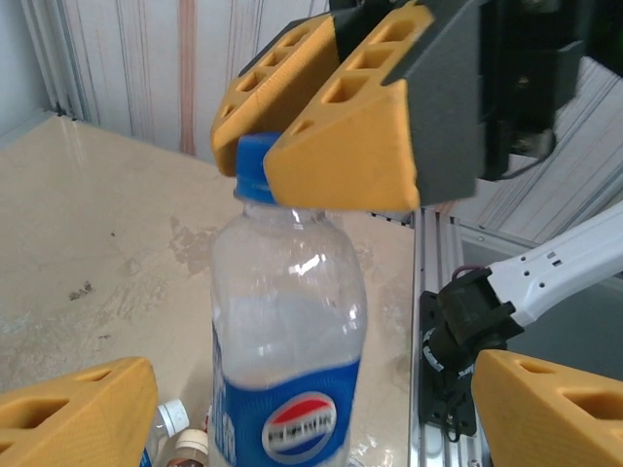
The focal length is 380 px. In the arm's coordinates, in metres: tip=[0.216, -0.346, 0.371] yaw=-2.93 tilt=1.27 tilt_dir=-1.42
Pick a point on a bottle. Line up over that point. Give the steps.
Bottle: at (290, 313)
Going straight down, the gripper lands at: (288, 419)
Error right in the picture ≈ -0.005 m
Error up in the picture ≈ 0.019 m
Picture right, in the arm's axes = (cos(yaw), sin(yaw)) = (cos(-2.93), sin(-2.93)) = (-0.978, -0.210)
Picture up, in the arm's axes = (-sin(yaw), cos(yaw)) = (0.210, -0.978)
Move = error right × picture right + error up × picture up = -0.005 × (-0.978, -0.210) + 0.019 × (0.210, -0.978) = (0.009, -0.018) m
New position = tip + move = (0.216, -0.346) + (0.009, -0.018) = (0.225, -0.364) m
Distance to move = √(0.009² + (-0.018)²) = 0.02012 m
Lined up to begin with (within 0.02 m)? 0.02012 ≥ 0.02, so no
